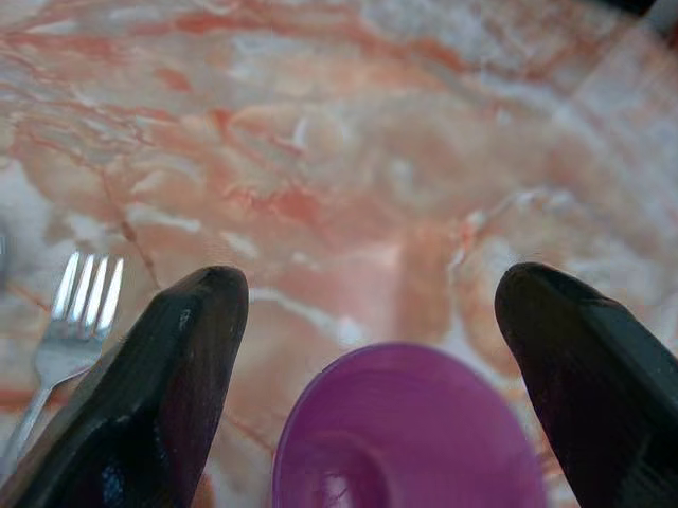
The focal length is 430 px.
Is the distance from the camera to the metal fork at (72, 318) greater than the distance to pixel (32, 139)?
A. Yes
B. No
B
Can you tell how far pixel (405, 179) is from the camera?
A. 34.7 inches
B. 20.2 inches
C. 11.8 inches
C
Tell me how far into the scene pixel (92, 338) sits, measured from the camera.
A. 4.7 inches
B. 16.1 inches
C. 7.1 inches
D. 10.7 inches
C
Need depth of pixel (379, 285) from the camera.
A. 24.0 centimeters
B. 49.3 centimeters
A
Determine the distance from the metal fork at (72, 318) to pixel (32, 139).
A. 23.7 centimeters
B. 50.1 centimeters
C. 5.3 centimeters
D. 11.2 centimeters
D
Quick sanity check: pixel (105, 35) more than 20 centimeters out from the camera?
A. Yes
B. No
A
